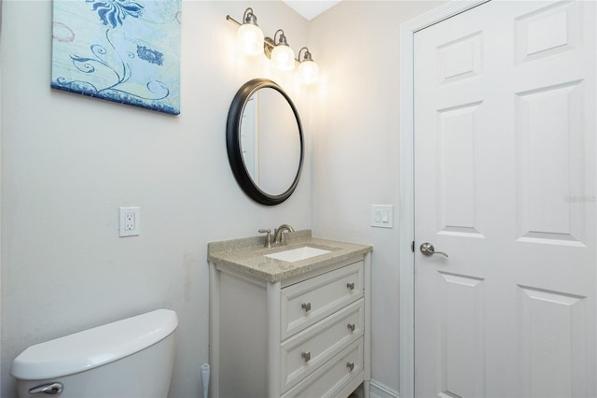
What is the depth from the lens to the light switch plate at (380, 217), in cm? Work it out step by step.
Edge pixels: (382, 204), (382, 227)
True size across the view ~ 13.4 cm
Apparent size = 227 - 204 = 23 px
Focal length ~ 270 px
Depth = focal length * true size / apparent size = 270 * 13.4 / 23 = 157.3 cm
